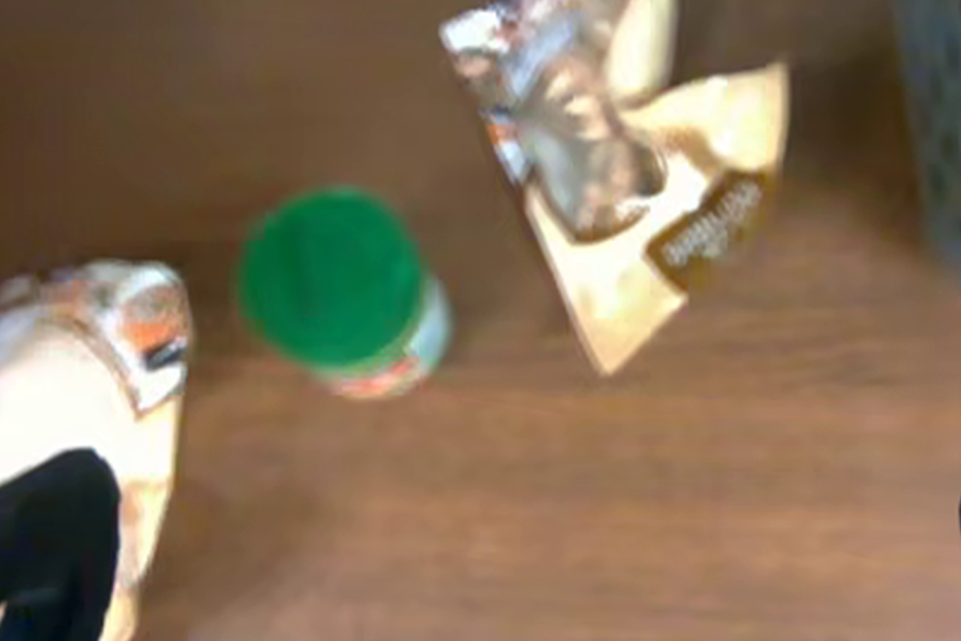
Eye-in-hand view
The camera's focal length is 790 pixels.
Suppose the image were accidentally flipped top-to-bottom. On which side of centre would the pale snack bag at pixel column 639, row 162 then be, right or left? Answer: right
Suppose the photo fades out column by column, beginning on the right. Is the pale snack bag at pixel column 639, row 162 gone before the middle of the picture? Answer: yes
